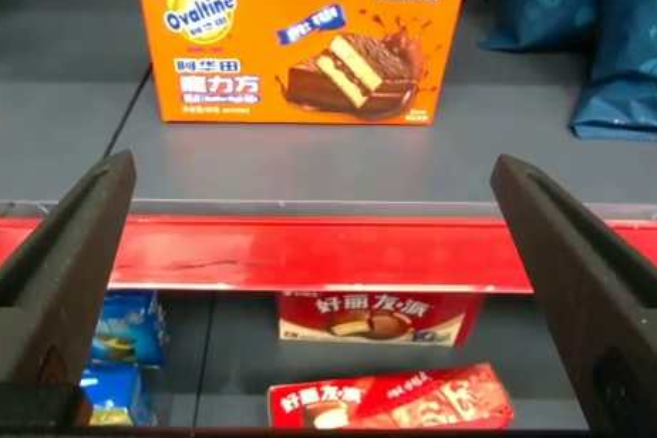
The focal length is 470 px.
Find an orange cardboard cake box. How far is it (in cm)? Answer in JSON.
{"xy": [300, 31], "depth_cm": 28.7}
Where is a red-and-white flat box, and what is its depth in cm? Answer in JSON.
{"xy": [378, 317], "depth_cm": 65.4}
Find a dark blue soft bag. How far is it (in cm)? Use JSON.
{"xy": [654, 24], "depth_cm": 29.7}
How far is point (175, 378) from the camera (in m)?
0.643
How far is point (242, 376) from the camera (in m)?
0.648
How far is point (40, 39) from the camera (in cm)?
43.6
